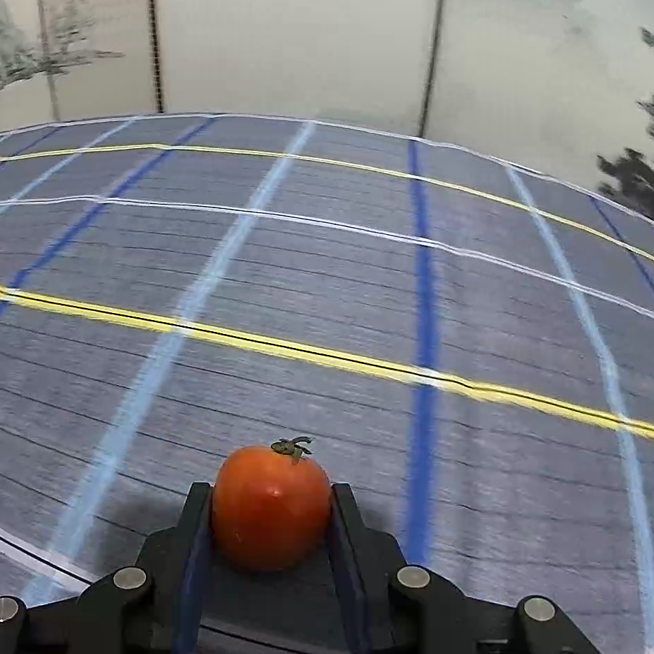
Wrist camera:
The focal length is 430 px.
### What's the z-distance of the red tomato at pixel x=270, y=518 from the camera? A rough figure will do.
approximately 0.10 metres

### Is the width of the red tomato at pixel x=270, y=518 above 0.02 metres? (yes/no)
yes

